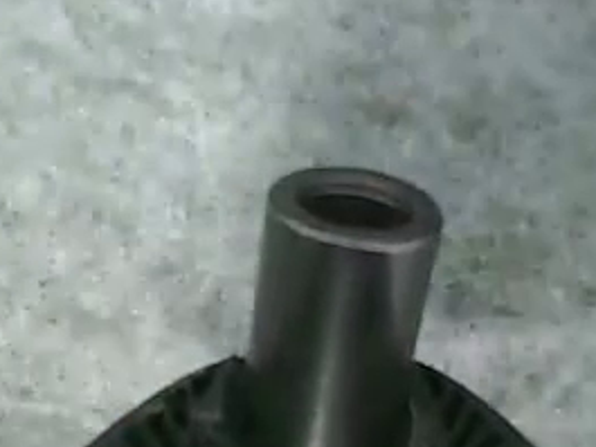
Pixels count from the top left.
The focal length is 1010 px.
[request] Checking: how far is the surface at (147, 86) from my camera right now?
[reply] about 5.1 inches
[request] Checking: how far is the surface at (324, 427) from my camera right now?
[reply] about 4.1 inches
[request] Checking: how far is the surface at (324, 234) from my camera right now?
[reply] about 3.8 inches
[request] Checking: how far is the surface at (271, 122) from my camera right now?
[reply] about 5.1 inches
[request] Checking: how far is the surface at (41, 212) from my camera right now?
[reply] about 5.4 inches
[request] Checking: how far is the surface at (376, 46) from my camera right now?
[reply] about 4.9 inches
